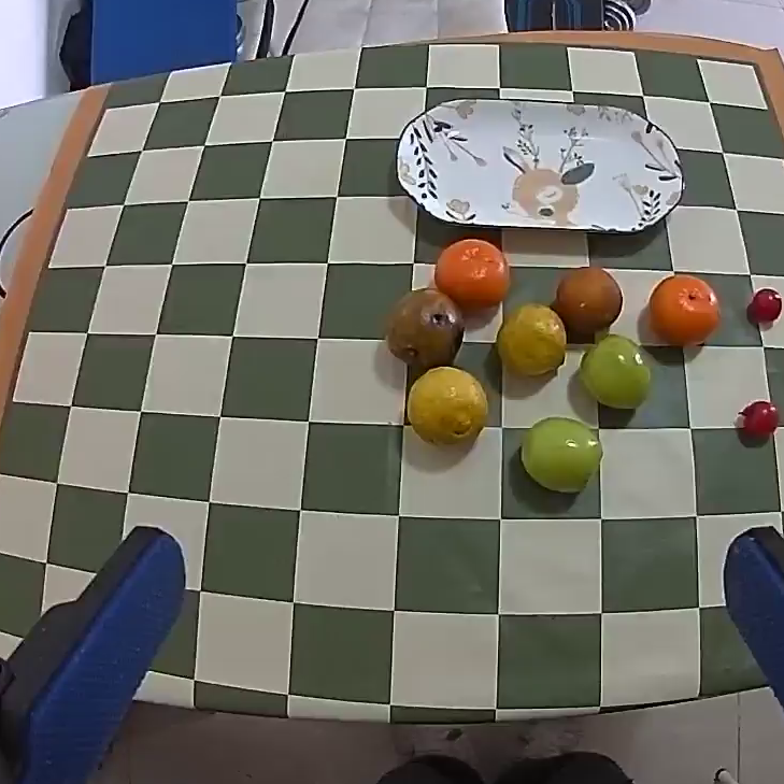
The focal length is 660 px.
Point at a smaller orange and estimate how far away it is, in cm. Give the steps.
Pixel: (473, 275)
Edge pixels: (435, 274), (509, 274)
Apparent size = 509 - 435 = 74 px
True size ≈ 6.4 cm
Distance = focal length × true size / apparent size = 660 × 6.4 / 74 = 57.1 cm
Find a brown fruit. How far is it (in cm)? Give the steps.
Pixel: (586, 300)
Edge pixels: (571, 271), (604, 329)
Apparent size = √((604 - 571)² + (329 - 271)²) = 67 px
True size ≈ 5.7 cm
Distance = focal length × true size / apparent size = 660 × 5.7 / 67 = 56.1 cm
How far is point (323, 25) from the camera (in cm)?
119.7
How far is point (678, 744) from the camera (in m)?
1.043
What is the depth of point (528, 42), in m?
0.728
